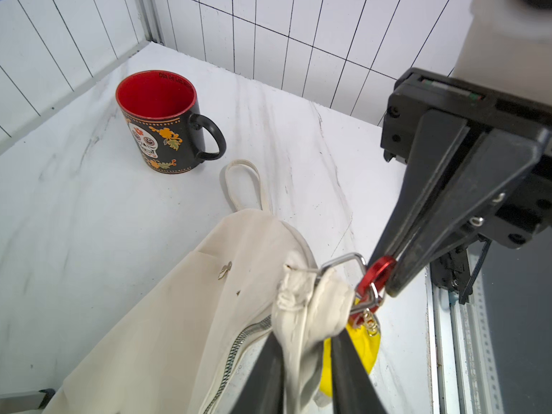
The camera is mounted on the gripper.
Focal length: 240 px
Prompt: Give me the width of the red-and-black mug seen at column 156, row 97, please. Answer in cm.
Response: 10.0 centimeters

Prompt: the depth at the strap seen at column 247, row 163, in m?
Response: 0.439 meters

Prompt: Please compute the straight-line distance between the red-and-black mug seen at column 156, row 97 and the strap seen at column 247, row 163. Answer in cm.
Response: 16.7 centimeters

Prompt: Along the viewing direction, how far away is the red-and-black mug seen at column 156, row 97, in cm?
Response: 37.4 centimeters

